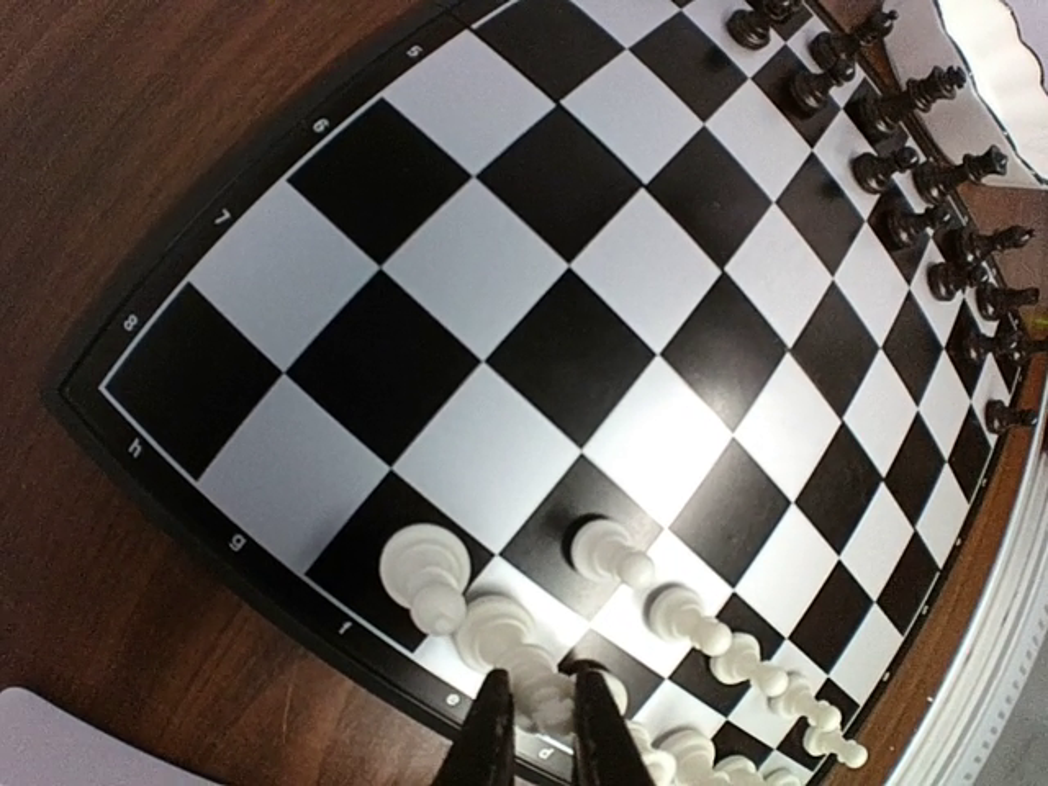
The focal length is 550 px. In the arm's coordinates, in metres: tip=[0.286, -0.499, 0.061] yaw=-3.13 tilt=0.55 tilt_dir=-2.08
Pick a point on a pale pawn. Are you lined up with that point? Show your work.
Pale pawn: pixel (821, 744)
Spot straight below the gripper: (545, 695)
Error right in the image ≈ 0.111 m
Error up in the image ≈ -0.062 m
Image right, in the arm's axes = (cos(yaw), sin(yaw)) = (cos(-3.13), sin(-3.13)) = (-1.000, -0.012)
Image up, in the arm's axes = (-sin(yaw), cos(yaw)) = (0.012, -1.000)
Move = error right · image right + error up · image up = 0.111 · (-1.000, -0.012) + (-0.062) · (0.012, -1.000) = (-0.112, 0.061) m
Target = tip + move = (0.286, -0.499) + (-0.112, 0.061) = (0.174, -0.438) m
Length of the move = √((-0.112)² + 0.061²) = 0.128 m
Lined up (within 0.02 m)? 0.128 ≥ 0.02, so no
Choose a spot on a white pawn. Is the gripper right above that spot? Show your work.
White pawn: pixel (606, 555)
Spot straight below the gripper: (545, 695)
Error right in the image ≈ 0.022 m
Error up in the image ≈ 0.021 m
Image right, in the arm's axes = (cos(yaw), sin(yaw)) = (cos(-3.13), sin(-3.13)) = (-1.000, -0.012)
Image up, in the arm's axes = (-sin(yaw), cos(yaw)) = (0.012, -1.000)
Move = error right · image right + error up · image up = 0.022 · (-1.000, -0.012) + 0.021 · (0.012, -1.000) = (-0.022, -0.021) m
Target = tip + move = (0.286, -0.499) + (-0.022, -0.021) = (0.264, -0.520) m
Length of the move = √((-0.022)² + (-0.021)²) = 0.030 m
Lined up (within 0.02 m)? 0.030 ≥ 0.02, so no
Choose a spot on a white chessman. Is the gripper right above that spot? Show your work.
White chessman: pixel (678, 618)
Spot straight below the gripper: (545, 695)
Error right in the image ≈ 0.043 m
Error up in the image ≈ 0.002 m
Image right, in the arm's axes = (cos(yaw), sin(yaw)) = (cos(-3.13), sin(-3.13)) = (-1.000, -0.012)
Image up, in the arm's axes = (-sin(yaw), cos(yaw)) = (0.012, -1.000)
Move = error right · image right + error up · image up = 0.043 · (-1.000, -0.012) + 0.002 · (0.012, -1.000) = (-0.043, -0.003) m
Target = tip + move = (0.286, -0.499) + (-0.043, -0.003) = (0.243, -0.502) m
Length of the move = √((-0.043)² + (-0.003)²) = 0.043 m
Lined up (within 0.02 m)? 0.043 ≥ 0.02, so no
